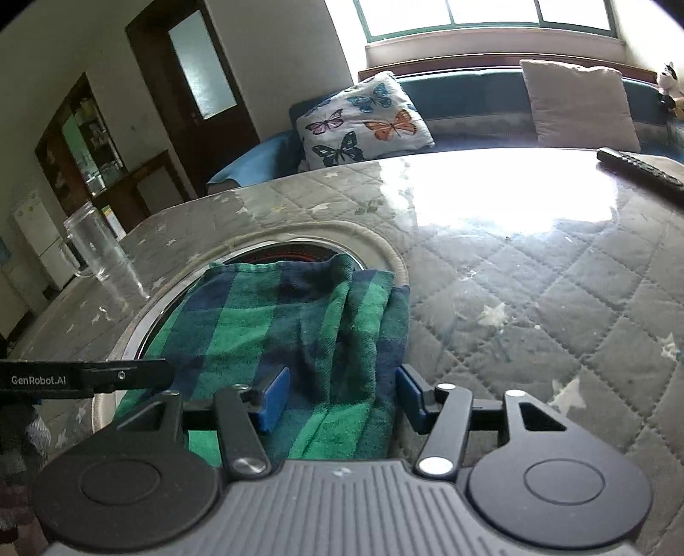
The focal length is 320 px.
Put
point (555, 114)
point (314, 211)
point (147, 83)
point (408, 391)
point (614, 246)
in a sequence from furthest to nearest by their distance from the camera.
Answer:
point (147, 83) → point (555, 114) → point (314, 211) → point (614, 246) → point (408, 391)

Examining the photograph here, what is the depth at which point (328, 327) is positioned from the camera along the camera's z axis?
192mm

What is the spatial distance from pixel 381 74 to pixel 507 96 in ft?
2.239

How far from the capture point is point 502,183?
12.21 inches

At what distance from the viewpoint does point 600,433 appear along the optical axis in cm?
10.7

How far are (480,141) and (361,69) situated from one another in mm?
1040

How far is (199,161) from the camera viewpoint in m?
2.487

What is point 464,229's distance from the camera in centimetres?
26.5

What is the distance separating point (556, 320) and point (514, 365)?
0.046 m

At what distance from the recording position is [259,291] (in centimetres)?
24.1

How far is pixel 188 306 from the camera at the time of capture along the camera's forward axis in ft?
0.790

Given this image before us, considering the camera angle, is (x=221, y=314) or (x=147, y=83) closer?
(x=221, y=314)

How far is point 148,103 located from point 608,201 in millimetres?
3068

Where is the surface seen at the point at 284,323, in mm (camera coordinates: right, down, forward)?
(-41, 18, 213)

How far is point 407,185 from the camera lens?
365 mm

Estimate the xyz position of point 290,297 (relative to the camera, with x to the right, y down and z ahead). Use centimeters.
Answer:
(-3.9, 0.1, 23.3)

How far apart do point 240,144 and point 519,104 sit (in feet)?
6.855

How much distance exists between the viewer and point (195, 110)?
2.246 m

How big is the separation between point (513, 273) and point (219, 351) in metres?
0.216

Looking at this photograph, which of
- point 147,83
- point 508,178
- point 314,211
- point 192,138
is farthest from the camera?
point 192,138

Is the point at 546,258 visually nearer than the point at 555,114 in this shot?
Yes

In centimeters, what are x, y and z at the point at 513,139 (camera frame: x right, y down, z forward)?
(88.5, -82.2, 133.3)
